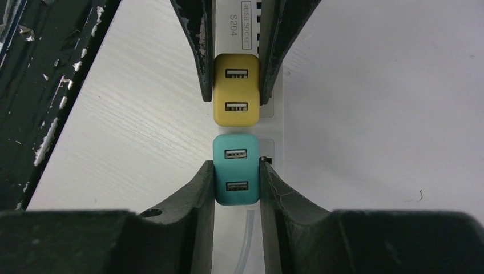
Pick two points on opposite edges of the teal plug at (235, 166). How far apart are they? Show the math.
Actual span ≈ 3.9 cm
Endpoints: (235, 133), (236, 204)
Span in pixels = √((236 − 235)² + (204 − 133)²) = 71 px
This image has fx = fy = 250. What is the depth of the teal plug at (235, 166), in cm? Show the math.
Distance from the camera = focal length × actual span / span in pixels = 250 × 3.9 / 71 = 13.7 cm
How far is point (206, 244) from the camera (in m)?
0.090
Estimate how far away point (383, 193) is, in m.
0.217
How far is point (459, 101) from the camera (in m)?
0.209
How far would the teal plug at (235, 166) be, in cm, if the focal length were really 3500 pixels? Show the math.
Distance from the camera = focal length × actual span / span in pixels = 3500 × 3.9 / 71 = 192.3 cm
